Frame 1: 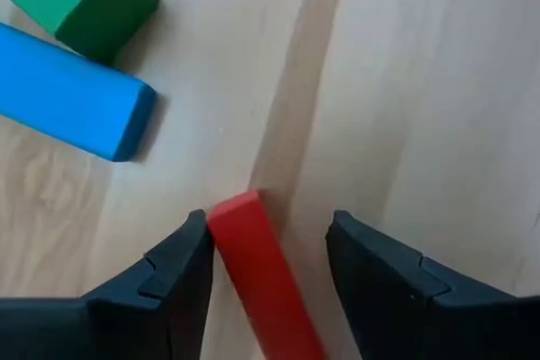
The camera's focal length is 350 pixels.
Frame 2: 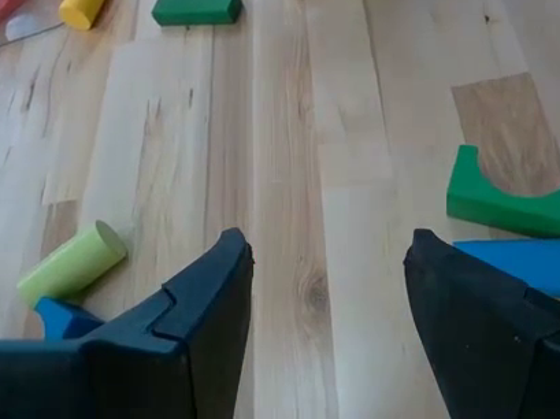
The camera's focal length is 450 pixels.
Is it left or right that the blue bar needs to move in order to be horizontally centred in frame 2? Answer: left
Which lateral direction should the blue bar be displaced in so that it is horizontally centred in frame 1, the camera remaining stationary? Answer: right
